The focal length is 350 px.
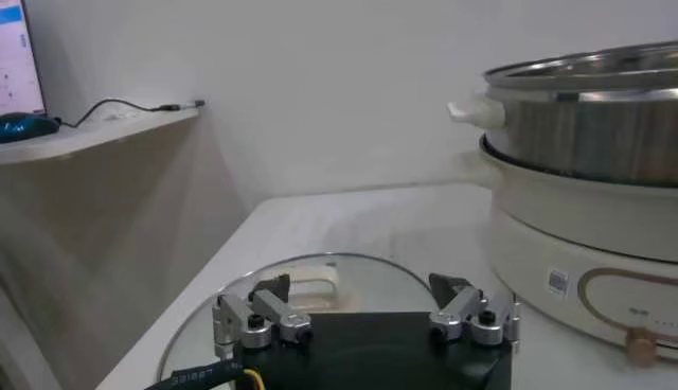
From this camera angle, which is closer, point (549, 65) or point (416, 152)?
point (549, 65)

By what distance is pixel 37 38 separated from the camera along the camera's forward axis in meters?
0.71

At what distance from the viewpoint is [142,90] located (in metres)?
0.71

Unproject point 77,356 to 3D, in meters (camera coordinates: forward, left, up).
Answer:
(0.998, 0.767, -0.458)

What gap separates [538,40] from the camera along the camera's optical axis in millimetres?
585

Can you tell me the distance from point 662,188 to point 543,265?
113 mm

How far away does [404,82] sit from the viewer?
643mm

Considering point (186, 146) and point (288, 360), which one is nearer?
point (288, 360)

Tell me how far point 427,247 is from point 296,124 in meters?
0.37

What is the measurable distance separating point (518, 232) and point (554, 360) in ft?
0.37

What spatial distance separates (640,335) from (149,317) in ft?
3.30

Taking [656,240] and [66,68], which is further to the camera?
[66,68]

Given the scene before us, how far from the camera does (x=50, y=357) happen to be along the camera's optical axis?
1.01 metres

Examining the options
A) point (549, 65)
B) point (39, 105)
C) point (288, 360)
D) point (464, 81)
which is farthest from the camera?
point (39, 105)

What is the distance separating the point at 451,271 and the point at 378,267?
0.292ft

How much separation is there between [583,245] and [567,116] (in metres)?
0.11

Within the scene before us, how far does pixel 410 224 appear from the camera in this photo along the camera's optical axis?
555mm

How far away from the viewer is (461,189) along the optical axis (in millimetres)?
653

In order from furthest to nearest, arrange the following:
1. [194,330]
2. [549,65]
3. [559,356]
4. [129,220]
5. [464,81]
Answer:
1. [129,220]
2. [464,81]
3. [549,65]
4. [194,330]
5. [559,356]

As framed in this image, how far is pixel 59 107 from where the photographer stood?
0.75 metres

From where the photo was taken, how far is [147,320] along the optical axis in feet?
3.01

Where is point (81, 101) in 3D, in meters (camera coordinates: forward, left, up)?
(0.740, 0.562, 0.208)

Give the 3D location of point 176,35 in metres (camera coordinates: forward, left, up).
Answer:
(0.669, 0.322, 0.315)
